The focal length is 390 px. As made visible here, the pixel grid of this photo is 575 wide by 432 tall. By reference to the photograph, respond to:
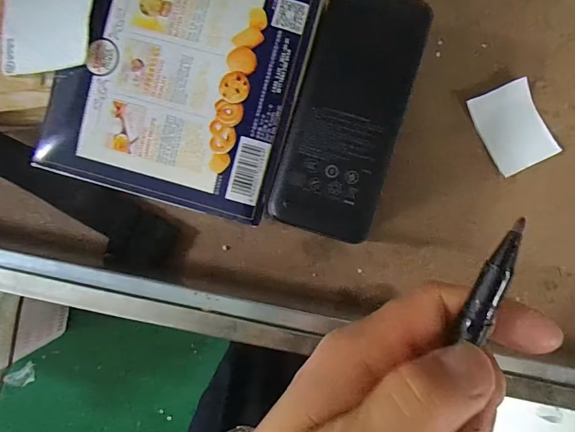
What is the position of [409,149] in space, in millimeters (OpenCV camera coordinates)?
(77, -42, 239)

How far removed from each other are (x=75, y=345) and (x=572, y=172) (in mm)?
1457

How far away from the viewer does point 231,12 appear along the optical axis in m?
0.19

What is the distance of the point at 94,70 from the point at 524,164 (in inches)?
9.83

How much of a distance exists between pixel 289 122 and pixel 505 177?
14.1 centimetres

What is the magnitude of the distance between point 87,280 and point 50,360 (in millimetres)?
1275

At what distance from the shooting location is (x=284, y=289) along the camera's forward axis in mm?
245

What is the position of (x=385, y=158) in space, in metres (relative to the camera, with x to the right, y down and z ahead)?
(0.050, -0.029, 0.193)

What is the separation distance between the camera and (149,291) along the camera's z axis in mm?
209

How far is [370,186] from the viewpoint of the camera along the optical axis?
193 millimetres

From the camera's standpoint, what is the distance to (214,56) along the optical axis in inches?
7.68

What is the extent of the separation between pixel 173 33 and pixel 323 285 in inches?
6.45

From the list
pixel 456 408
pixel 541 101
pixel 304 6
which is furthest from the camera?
pixel 541 101

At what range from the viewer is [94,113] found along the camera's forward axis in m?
0.20

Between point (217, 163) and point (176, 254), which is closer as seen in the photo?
point (217, 163)

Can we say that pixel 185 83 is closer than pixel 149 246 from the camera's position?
Yes

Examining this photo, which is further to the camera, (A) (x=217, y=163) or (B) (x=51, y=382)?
(B) (x=51, y=382)

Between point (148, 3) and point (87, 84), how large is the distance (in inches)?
2.03

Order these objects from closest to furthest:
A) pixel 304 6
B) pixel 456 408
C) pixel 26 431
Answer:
pixel 456 408
pixel 304 6
pixel 26 431

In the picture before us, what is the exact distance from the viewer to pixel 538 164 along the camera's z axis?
23.1 centimetres

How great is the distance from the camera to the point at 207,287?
0.24 meters

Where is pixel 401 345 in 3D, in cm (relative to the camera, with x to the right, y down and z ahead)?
(3.8, 4.3, 12.7)

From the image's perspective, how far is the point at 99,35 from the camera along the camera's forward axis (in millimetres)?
202
